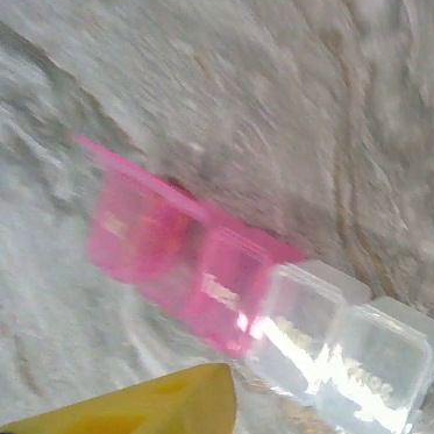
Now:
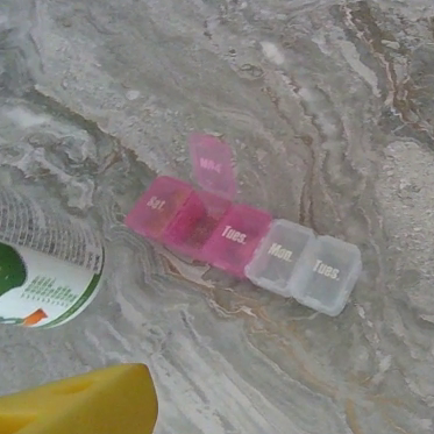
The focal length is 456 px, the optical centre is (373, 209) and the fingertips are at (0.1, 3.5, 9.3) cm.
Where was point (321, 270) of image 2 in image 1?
[362, 383]
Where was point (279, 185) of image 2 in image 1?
[297, 151]
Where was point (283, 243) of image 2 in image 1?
[294, 318]
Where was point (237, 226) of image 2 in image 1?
[224, 276]
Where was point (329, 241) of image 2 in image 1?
[373, 320]
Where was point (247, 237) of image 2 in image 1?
[239, 299]
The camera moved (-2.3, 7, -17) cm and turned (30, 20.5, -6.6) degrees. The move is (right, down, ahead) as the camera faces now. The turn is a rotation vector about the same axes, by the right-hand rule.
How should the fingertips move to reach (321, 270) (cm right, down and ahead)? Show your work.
In image 1: (362, 383)
Lens distortion: small
Corrected for the turn = (362, 383) rotated by (-30, -20.5, 6.6) degrees = (78, 806)
Parallax in y = 806 - 270 = 536 px
Pixels from centre = 806 - 209 = 597 px
Depth = (focal length × move down - pixels from centre × move ahead) / parallax = (456 × 7 - 597 × (-17)) / 536 = (3192 - (-10149)) / 536 = 13341 / 536 = 24.9 cm
Right of the camera = (x - centre x) × depth / focal length = (321 - 373) × 24.9 / 456 = -2.8 cm
Down from the camera = (y - centre y) × depth / focal length = (270 - 209) × 24.9 / 456 = 3.3 cm
Offset = (right, down, depth) - fingertips = (-2.8, 3.3, 24.9) - (0.1, 3.5, 9.3) = (-2.9, -0.2, 15.6) cm
Between the fingers? no
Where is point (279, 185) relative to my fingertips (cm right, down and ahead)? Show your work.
In image 1: (297, 151)
Lens distortion: small
Corrected for the turn = (297, 151) rotated by (-30, -20.5, 6.6) degrees = (86, 390)
Parallax in y = 390 - 185 = 205 px
Pixels from centre = 390 - 209 = 181 px
Depth = (focal length × move down - pixels from centre × move ahead) / parallax = (456 × 7 - 181 × (-17)) / 205 = (3192 - (-3077)) / 205 = 6269 / 205 = 30.6 cm
Right of the camera = (x - centre x) × depth / focal length = (279 - 373) × 30.6 / 456 = -6.3 cm
Down from the camera = (y - centre y) × depth / focal length = (185 - 209) × 30.6 / 456 = -1.6 cm
Offset = (right, down, depth) - fingertips = (-6.3, -1.6, 30.6) - (0.1, 3.5, 9.3) = (-6.4, -5.1, 21.3) cm
Between the fingers? no
